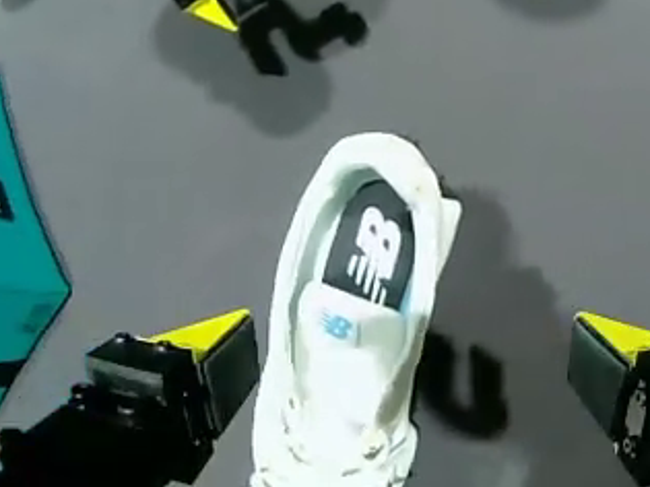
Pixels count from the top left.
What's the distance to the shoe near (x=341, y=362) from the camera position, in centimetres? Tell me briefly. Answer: 22.3 cm, roughly.
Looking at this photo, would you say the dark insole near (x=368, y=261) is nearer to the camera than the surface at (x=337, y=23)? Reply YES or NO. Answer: YES
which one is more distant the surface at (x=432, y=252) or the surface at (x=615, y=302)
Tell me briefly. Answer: I'd go with the surface at (x=615, y=302).
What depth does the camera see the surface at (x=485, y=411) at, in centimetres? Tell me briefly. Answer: Its depth is about 28.2 cm.
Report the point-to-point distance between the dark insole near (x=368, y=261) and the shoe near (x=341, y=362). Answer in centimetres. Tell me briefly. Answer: About 7.3 cm, straight-line.
